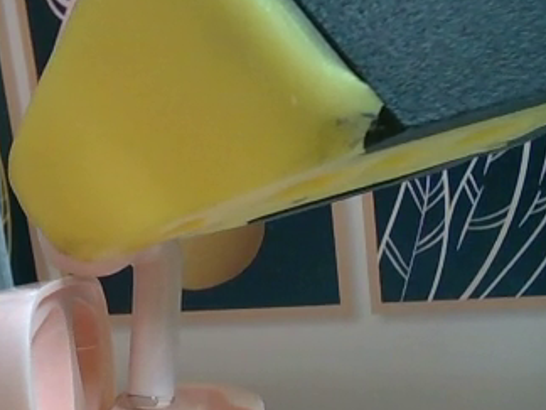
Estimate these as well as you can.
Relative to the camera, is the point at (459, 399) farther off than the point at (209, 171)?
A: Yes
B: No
A
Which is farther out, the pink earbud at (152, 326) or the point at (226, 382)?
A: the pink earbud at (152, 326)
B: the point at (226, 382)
B
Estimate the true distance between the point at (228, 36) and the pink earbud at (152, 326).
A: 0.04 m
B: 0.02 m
A
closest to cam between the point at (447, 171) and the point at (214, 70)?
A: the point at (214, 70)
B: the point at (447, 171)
A
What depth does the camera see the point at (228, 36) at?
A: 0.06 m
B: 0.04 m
A
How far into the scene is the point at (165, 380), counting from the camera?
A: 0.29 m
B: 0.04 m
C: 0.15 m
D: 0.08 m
D
